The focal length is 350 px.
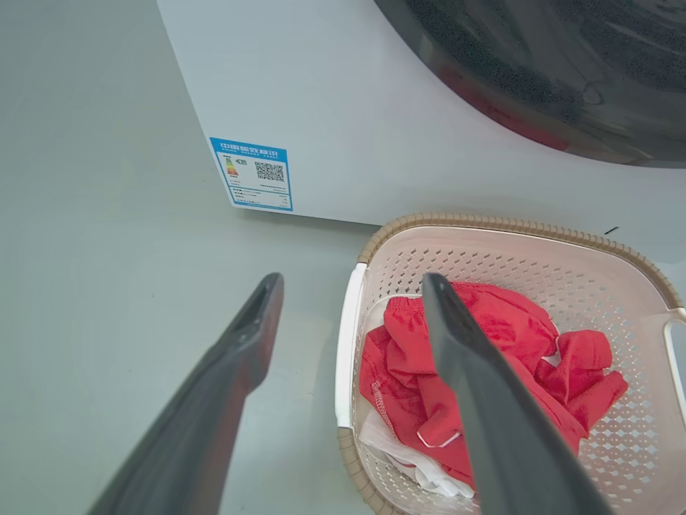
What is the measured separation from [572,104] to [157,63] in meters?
0.609

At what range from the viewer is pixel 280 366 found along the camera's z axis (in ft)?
1.275

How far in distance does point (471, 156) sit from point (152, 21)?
24.66 inches

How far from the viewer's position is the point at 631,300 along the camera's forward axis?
1.011 feet

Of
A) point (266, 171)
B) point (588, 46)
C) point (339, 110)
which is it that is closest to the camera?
point (588, 46)

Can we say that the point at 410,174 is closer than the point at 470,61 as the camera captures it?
No

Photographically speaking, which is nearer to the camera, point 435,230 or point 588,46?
point 588,46

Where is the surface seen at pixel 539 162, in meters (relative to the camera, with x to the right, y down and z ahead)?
(0.174, -0.085, 0.307)

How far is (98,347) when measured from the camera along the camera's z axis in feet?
1.221

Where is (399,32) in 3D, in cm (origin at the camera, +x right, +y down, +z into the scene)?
(3.2, -12.6, 19.8)

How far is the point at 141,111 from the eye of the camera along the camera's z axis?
525 mm

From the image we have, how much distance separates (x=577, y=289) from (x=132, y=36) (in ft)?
2.482

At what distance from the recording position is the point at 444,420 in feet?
0.818

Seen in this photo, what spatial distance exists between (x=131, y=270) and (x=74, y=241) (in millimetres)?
83

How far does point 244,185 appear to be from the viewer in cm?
40.5

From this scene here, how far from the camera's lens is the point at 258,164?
37.0 cm

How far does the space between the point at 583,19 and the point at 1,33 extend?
81.9 centimetres

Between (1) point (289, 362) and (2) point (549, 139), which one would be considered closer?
(2) point (549, 139)

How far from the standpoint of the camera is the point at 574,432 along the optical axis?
291 millimetres

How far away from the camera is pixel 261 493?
327 millimetres

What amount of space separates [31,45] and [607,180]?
829 mm

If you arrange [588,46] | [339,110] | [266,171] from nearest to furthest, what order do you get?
[588,46] < [339,110] < [266,171]

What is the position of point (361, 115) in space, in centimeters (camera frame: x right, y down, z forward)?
(1.6, -11.7, 29.3)
